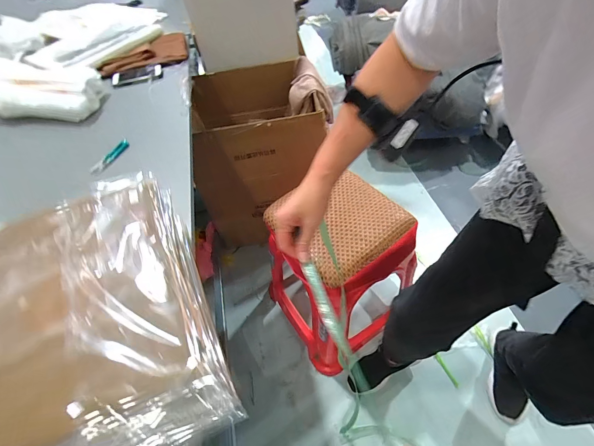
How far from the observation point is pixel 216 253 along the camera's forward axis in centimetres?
125.1

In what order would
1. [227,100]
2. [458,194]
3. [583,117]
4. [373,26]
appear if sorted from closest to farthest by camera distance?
[583,117] < [227,100] < [458,194] < [373,26]

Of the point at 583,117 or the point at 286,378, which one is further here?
the point at 286,378

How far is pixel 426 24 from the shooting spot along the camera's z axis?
0.306 metres

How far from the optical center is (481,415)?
3.011 feet

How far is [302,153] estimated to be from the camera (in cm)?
99.8

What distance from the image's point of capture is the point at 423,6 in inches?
12.06

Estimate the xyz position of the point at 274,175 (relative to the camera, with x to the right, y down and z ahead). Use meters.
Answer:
(-0.078, -0.162, 1.041)

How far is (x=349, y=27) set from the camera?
4.985 feet

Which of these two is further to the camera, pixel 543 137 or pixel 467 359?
pixel 467 359

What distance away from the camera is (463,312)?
1.722 feet

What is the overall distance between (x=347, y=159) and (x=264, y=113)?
35.42 inches

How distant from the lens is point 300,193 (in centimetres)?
43.3

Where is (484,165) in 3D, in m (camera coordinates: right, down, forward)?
(0.885, -0.271, 1.450)

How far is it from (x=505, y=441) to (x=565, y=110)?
40.91 inches

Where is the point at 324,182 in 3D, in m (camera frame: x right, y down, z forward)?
(0.039, -0.057, 0.431)

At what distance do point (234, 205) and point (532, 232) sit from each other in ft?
2.875

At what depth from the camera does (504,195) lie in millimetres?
422

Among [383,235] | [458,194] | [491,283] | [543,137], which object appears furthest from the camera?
[458,194]

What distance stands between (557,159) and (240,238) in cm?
110.4

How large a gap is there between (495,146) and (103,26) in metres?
1.709

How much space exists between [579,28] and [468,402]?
1064 mm

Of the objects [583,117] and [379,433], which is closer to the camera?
[583,117]
